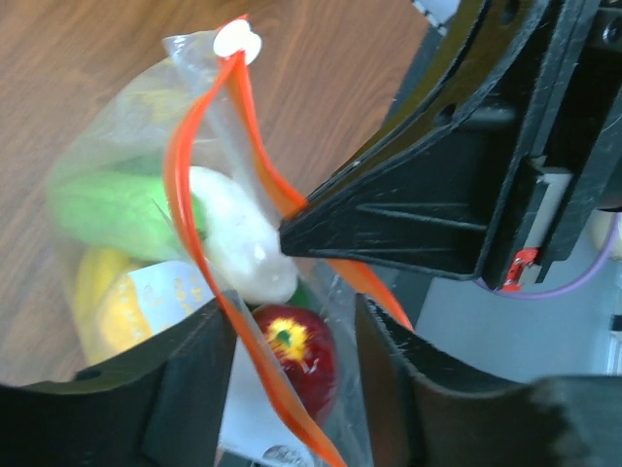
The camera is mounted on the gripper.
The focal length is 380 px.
Estimate how far from the lens the spot at (469, 299) is.
A. 35 cm B. 25 cm C. 70 cm D. 50 cm
Answer:
D.
The spot at (221, 314) is less than 22 cm from camera, true?
A. Yes B. No
Answer:
A.
Does the camera see the spot at (48, 152) from a shorter distance than the spot at (475, 269)?
A. Yes B. No
Answer:
B.
I'm checking: the spot at (497, 265) further than 28 cm from the camera?
A. No B. Yes
Answer:
A.
What's the distance to the spot at (607, 175) from the camera position?
A. 6 cm B. 3 cm C. 12 cm
Answer:
C.
what's the real distance the spot at (221, 314) to the spot at (394, 239)
A. 4 cm B. 7 cm C. 15 cm D. 30 cm
Answer:
B.
